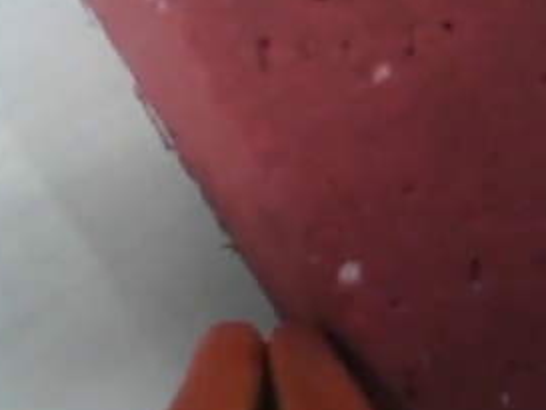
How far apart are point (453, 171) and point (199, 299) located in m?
0.056

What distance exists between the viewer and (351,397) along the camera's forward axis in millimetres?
97

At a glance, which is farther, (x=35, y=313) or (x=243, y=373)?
(x=35, y=313)

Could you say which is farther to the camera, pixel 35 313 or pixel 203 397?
pixel 35 313

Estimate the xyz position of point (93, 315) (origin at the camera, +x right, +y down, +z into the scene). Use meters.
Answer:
(-0.027, 0.017, 0.151)

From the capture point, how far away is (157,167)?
152 millimetres

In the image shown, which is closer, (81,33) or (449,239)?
(449,239)

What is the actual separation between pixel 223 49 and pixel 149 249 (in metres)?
0.052

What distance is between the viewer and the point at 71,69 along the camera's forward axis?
14.7cm

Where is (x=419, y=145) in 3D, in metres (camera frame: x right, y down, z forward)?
(0.017, -0.007, 0.112)

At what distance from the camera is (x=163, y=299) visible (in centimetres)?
15.4

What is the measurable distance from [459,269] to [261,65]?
32 mm

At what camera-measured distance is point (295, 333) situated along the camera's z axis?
112 mm

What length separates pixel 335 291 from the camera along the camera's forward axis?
4.36 inches

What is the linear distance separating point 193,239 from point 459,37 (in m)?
0.059

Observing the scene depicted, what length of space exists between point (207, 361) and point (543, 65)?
5.1 centimetres

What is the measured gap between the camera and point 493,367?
0.371 feet

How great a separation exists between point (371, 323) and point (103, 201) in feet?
0.182

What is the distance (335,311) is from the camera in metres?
0.111

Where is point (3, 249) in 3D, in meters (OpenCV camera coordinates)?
(-0.040, 0.006, 0.147)

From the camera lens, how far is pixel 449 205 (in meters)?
0.112
